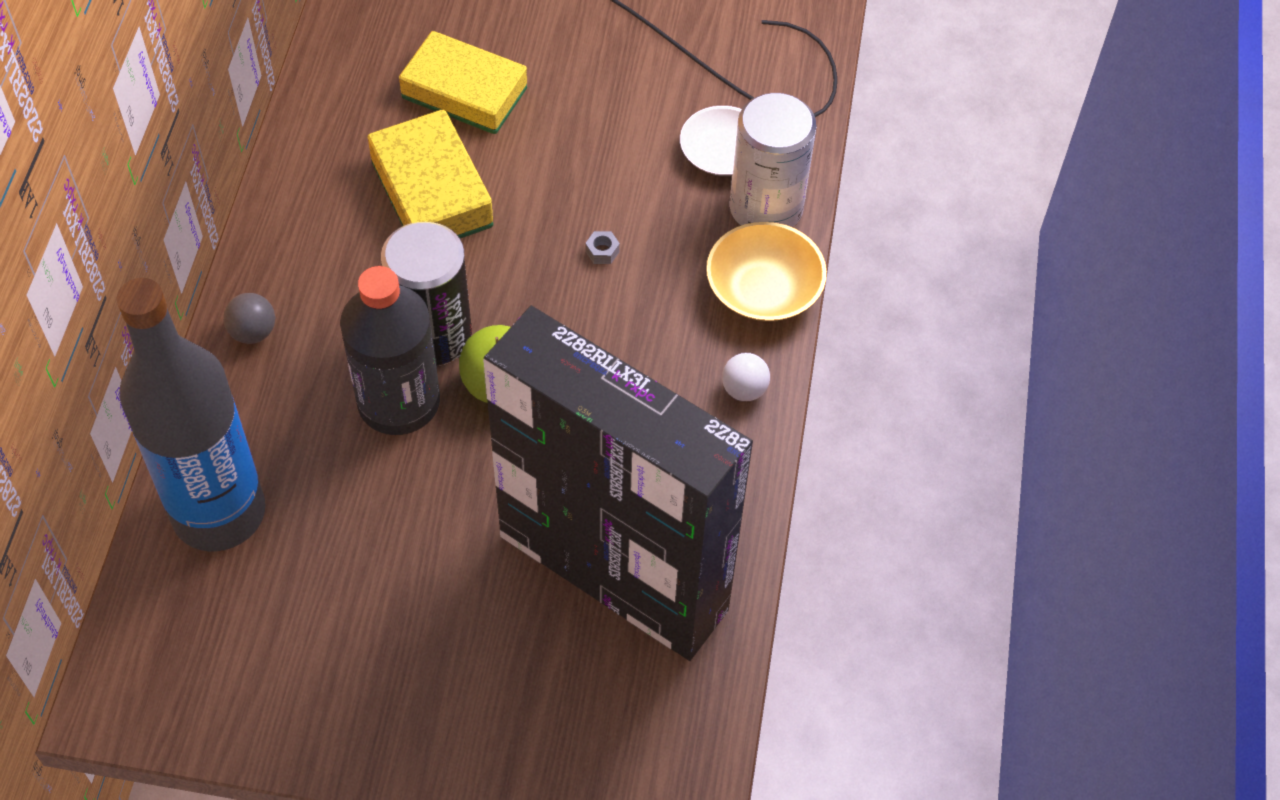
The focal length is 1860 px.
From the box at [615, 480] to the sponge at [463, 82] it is 56 centimetres.
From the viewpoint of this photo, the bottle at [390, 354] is 144 centimetres away.
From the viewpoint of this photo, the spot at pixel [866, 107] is 279 centimetres away.
